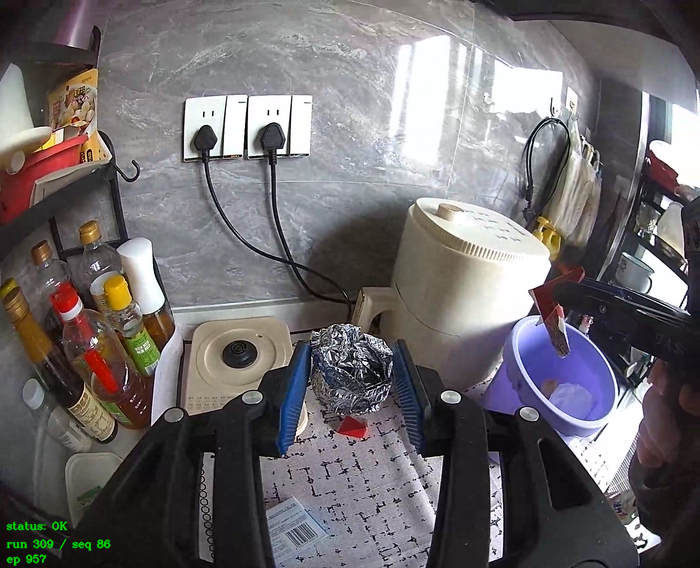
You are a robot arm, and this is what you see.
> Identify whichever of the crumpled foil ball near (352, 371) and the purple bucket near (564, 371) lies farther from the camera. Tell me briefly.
That's the purple bucket.
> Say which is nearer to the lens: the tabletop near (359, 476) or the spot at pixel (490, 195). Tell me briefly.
The tabletop near (359, 476), by the look of it.
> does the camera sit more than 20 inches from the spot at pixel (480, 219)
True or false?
False
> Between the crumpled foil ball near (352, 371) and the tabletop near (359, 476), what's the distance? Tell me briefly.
roughly 10.2 inches
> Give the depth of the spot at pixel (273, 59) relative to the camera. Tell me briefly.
10.1 inches from the camera.
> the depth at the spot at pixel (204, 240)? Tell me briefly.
It's about 14.5 inches away.
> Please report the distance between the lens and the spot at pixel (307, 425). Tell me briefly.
The camera is 13.0 inches from the spot at pixel (307, 425).
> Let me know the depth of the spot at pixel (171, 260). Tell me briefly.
Depth: 14.3 inches.
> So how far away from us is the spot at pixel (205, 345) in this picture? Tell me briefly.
About 15.2 inches.
